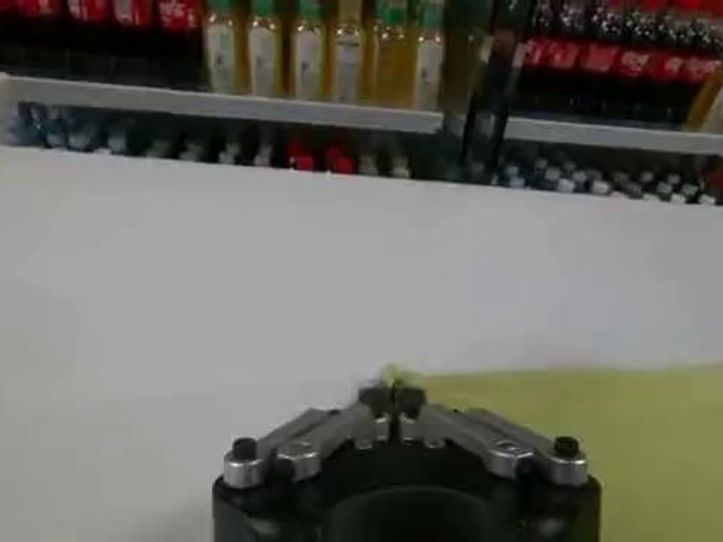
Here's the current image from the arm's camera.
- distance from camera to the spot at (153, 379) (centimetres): 21.6
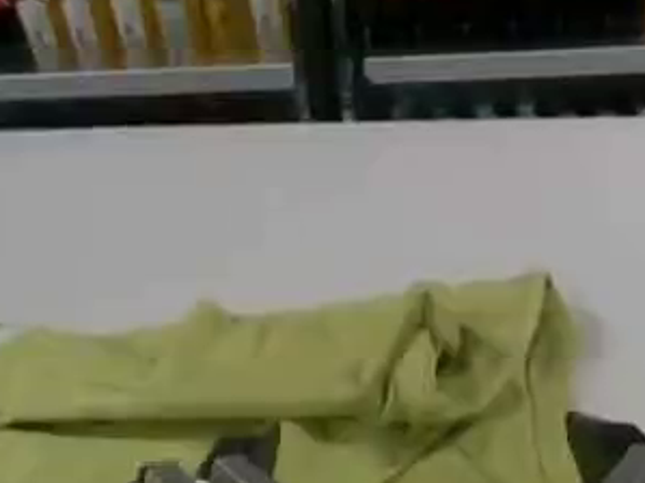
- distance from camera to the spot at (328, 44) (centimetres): 102.7
